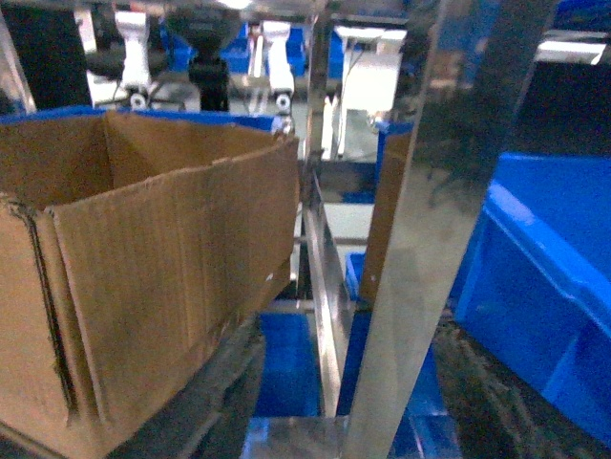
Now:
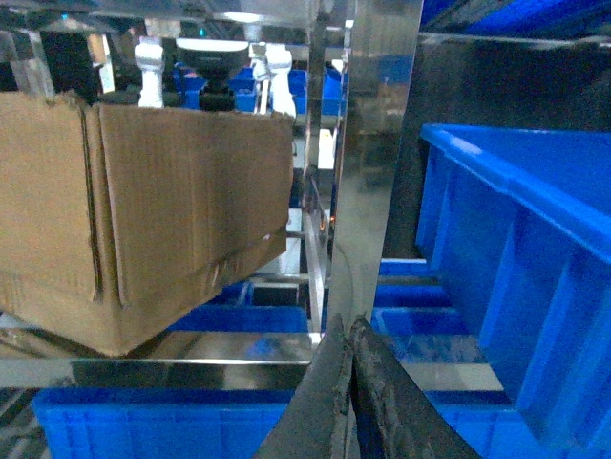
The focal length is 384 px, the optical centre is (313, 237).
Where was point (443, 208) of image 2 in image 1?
[472, 259]
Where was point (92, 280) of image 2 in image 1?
[62, 405]
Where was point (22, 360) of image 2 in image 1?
out of view
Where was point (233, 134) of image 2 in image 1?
[230, 182]
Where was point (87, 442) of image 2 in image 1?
out of view
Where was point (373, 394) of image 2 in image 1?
on the gripper
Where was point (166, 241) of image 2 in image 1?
[154, 333]
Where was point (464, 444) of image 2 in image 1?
on the gripper
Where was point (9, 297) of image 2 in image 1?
out of view
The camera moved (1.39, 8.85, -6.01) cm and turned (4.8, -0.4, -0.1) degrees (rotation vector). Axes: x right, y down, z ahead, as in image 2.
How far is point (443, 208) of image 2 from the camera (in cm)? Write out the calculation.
Match in image 1: (472, 259)
Lens distortion: small
Corrected for the turn = (472, 259) rotated by (-4.8, 0.4, 0.1) degrees = (476, 292)
Shift in y = 292 − 208 = 84 px
Pixels from centre = 292 − 237 = 55 px
Depth = (focal length × move down − pixels from centre × move ahead) ÷ shift = (384 × 8.85 − 55 × (-6.01)) ÷ 84 = (3398.4 − (-330.55)) ÷ 84 = 3728.95 ÷ 84 = 44.4 cm
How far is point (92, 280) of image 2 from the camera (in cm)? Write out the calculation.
Match in image 1: (62, 405)
Lens distortion: small
Corrected for the turn = (62, 405) rotated by (-4.8, 0.4, 0.1) degrees = (55, 444)
Shift in y = 444 − 280 = 164 px
Pixels from centre = 444 − 237 = 207 px
Depth = (focal length × move down − pixels from centre × move ahead) ÷ shift = (384 × 8.85 − 207 × (-6.01)) ÷ 164 = (3398.4 − (-1244.07)) ÷ 164 = 4642.47 ÷ 164 = 28.3 cm
